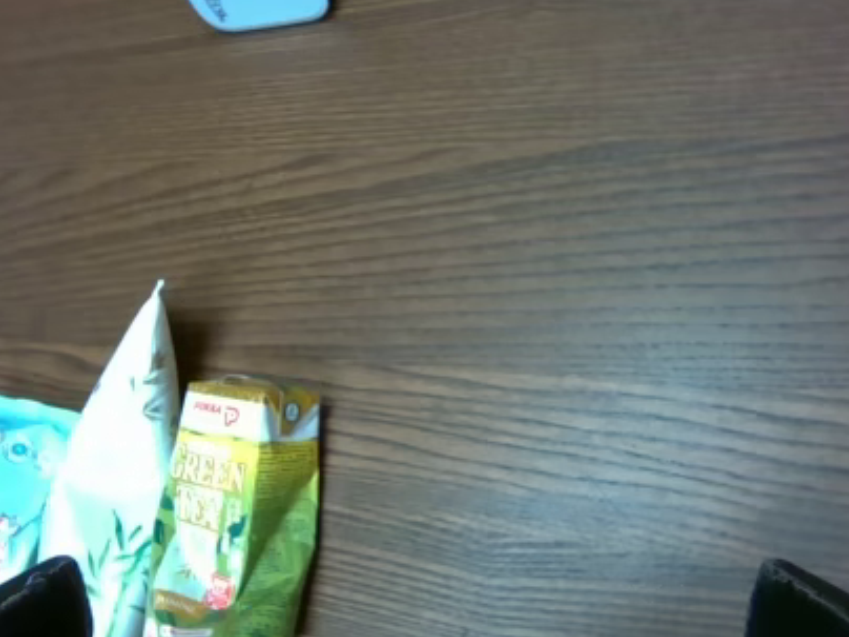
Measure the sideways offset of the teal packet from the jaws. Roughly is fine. Looks like 219 millimeters left.
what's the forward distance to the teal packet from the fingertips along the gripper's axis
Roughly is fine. 243 millimeters.
